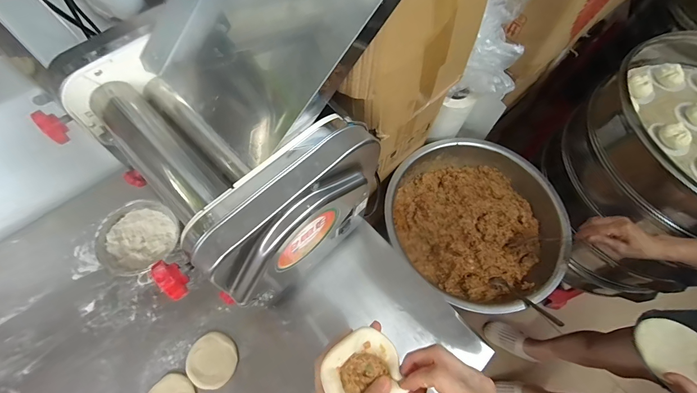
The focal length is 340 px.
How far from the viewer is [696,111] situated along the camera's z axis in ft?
2.687

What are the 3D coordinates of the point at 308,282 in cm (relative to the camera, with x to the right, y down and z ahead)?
(-8.0, 17.1, 66.6)

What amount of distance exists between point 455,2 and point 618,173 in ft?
1.834

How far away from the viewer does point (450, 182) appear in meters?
0.902

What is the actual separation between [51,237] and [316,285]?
1.782 feet

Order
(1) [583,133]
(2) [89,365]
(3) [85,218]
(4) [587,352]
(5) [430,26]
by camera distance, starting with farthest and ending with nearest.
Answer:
(4) [587,352], (1) [583,133], (3) [85,218], (2) [89,365], (5) [430,26]

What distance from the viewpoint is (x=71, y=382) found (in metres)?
0.578

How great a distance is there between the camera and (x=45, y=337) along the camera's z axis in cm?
60.4

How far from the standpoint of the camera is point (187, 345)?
0.607 metres

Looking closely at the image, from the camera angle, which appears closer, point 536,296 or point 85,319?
point 85,319

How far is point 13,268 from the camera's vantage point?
2.138 feet

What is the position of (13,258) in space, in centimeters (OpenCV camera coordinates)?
(-65.2, 12.1, 65.4)

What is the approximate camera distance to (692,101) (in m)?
0.864

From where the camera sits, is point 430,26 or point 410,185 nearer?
point 430,26

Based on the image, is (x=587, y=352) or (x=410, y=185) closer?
(x=410, y=185)

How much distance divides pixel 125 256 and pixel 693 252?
3.461ft

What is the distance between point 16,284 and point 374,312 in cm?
68.6

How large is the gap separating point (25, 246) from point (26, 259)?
2.9 cm

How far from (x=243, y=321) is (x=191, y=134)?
0.355 meters

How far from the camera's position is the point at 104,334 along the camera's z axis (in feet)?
1.993

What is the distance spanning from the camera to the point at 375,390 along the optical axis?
12.74 inches

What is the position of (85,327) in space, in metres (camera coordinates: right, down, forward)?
(-0.480, 0.239, 0.614)

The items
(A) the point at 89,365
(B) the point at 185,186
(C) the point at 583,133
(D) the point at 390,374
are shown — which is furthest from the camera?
(C) the point at 583,133
